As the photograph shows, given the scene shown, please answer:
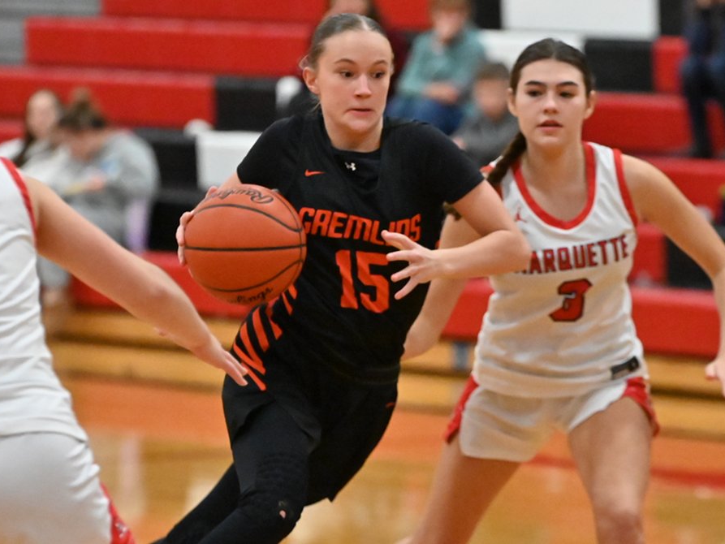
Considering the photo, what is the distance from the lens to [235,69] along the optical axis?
63.3 ft

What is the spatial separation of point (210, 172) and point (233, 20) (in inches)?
119

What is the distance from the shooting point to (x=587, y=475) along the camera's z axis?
670cm

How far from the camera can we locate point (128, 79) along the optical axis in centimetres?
1899

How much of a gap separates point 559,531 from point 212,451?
266cm

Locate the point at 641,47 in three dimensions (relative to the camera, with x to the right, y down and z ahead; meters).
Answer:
(2.01, -1.62, 16.93)

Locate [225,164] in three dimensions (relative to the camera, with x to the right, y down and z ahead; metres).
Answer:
(-1.01, -0.79, 17.36)

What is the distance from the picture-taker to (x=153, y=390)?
1433 cm

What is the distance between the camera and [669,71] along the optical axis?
1687 cm

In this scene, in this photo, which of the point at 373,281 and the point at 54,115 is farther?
the point at 54,115

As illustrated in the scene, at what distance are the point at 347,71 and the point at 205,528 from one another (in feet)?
4.12

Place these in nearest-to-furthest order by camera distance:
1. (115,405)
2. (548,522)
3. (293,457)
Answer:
(293,457), (548,522), (115,405)

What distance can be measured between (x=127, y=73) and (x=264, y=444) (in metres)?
13.9

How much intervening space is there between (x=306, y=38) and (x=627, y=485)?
1220cm

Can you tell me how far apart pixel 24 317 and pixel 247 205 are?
4.79 ft

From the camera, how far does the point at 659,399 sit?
1307 centimetres

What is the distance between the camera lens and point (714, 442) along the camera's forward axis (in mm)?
12245

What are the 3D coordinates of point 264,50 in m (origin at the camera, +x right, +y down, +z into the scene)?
(-0.79, -1.79, 19.03)

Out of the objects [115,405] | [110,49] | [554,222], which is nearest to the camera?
[554,222]

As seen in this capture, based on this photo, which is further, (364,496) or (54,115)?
(54,115)

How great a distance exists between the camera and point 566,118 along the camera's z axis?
699 centimetres

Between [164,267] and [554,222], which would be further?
[164,267]

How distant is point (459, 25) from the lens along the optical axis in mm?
15334
